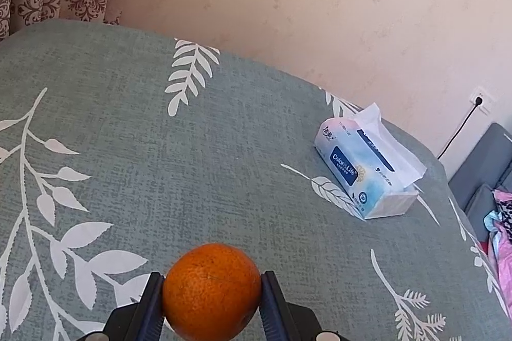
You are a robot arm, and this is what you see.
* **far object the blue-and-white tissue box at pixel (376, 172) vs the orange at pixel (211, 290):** The blue-and-white tissue box.
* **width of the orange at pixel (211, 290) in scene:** 0.034 metres.
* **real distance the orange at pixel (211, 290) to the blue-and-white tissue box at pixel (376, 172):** 0.278 metres.
